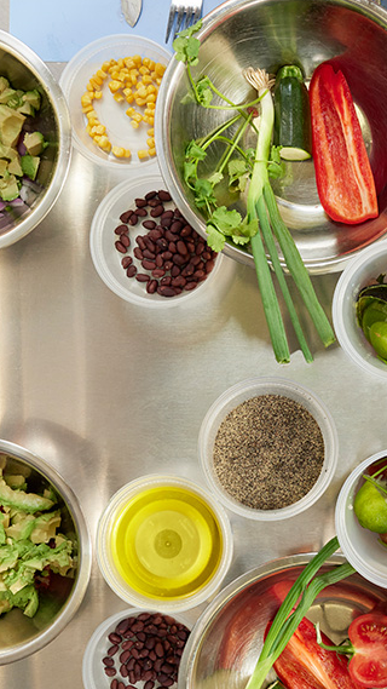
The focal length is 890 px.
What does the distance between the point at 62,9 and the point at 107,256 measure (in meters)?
0.34

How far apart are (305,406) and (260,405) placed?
6 cm

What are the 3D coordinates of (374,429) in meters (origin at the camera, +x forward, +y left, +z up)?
(1.16, -0.24, -0.11)

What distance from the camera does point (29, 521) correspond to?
1.12m

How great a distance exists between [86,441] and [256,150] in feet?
1.46

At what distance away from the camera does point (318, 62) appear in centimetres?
112

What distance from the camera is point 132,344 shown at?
1208 millimetres

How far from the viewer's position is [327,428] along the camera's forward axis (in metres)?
1.13

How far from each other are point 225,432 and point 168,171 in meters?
0.34

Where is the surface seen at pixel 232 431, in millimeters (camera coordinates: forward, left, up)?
(1155, -52, -114)

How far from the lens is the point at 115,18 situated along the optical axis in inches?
47.8

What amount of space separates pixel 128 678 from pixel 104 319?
1.55ft

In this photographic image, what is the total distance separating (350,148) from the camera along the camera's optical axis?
3.57 ft

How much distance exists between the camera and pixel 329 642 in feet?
3.72

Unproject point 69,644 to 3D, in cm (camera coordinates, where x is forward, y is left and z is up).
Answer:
(120, 17, -41)

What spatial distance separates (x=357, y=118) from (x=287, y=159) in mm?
103

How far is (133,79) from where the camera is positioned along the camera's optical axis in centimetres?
119

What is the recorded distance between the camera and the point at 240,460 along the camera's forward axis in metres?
1.15
